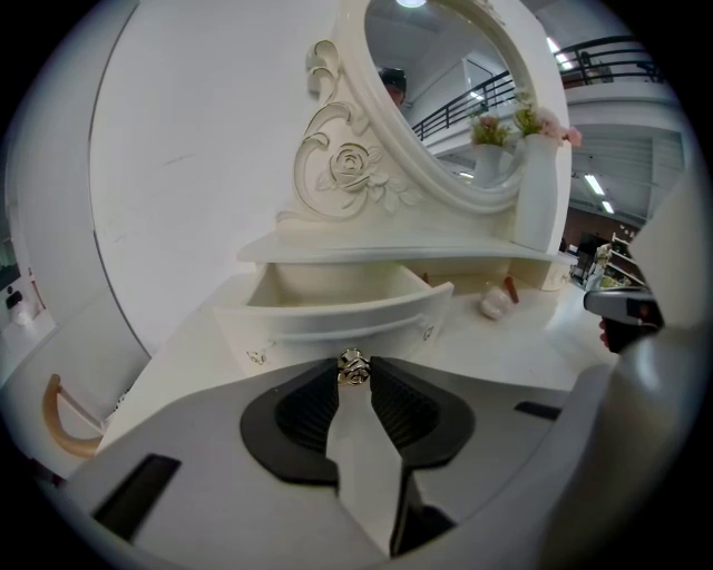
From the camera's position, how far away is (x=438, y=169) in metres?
0.228

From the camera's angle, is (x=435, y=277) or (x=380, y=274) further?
(x=435, y=277)

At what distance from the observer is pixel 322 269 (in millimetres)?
164

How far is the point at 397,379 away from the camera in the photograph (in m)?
0.076

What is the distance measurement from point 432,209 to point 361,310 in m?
0.264

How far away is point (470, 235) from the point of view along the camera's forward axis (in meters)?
0.305

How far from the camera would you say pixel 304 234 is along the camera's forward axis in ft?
0.737

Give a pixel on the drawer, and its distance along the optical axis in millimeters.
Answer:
(334, 318), 97 millimeters

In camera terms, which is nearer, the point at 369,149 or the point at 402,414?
the point at 402,414

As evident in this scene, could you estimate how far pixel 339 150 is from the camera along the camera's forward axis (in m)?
0.202

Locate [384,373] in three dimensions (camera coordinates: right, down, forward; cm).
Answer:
(1.6, 5.1, 8.6)

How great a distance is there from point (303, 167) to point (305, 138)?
0.144 ft

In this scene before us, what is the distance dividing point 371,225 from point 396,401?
0.249 m

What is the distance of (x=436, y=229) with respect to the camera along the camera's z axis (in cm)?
29.0

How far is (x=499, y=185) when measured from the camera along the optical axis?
0.274 m

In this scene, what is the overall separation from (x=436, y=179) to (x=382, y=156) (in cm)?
9.5

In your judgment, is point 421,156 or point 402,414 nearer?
point 402,414

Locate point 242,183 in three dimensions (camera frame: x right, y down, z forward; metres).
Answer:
(-0.181, -0.158, 0.215)
